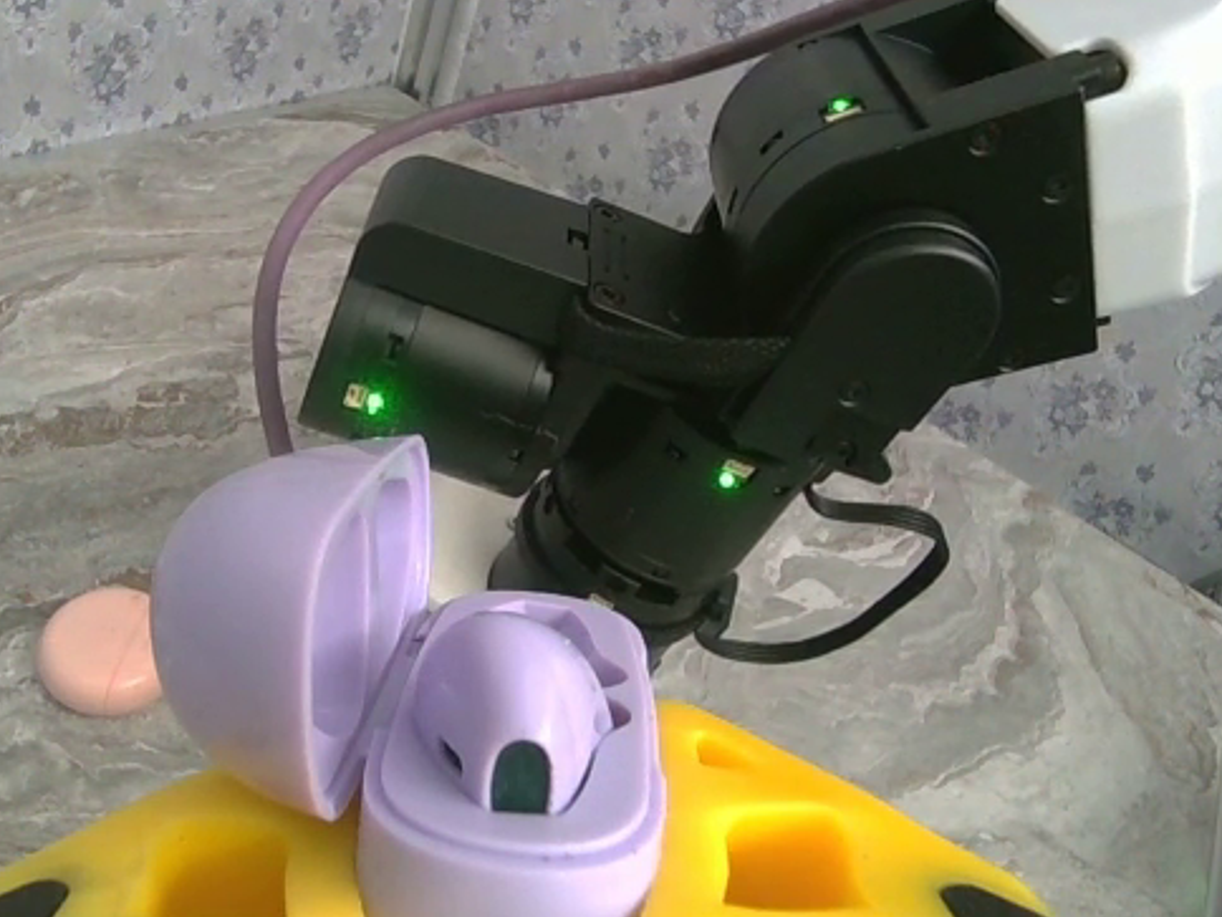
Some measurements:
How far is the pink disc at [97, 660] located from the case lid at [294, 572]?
around 316 mm
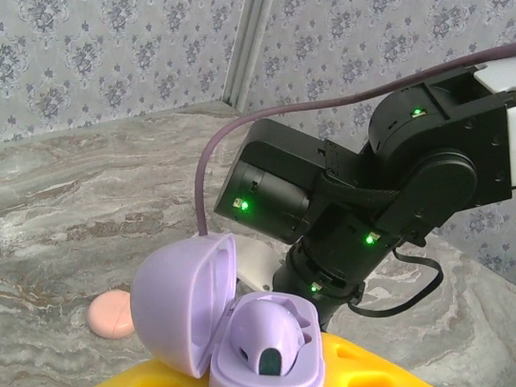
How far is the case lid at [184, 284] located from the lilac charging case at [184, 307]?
around 4 mm
